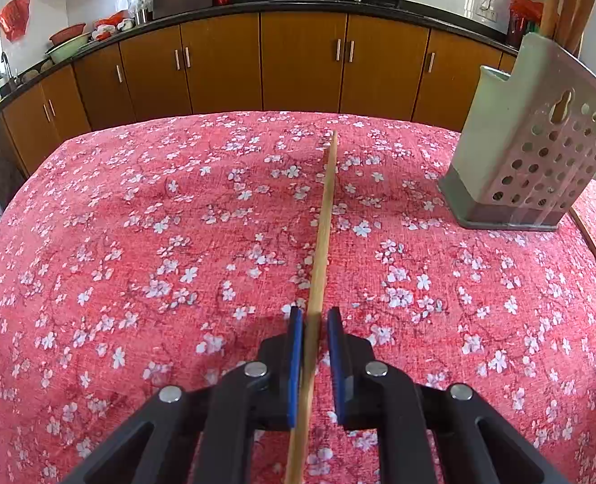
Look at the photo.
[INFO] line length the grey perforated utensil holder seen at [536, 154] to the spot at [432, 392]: 16 centimetres
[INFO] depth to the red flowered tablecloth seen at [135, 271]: 14 centimetres
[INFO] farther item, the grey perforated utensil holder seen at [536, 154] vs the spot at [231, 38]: The spot at [231, 38]
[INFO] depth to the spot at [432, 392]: 7 centimetres
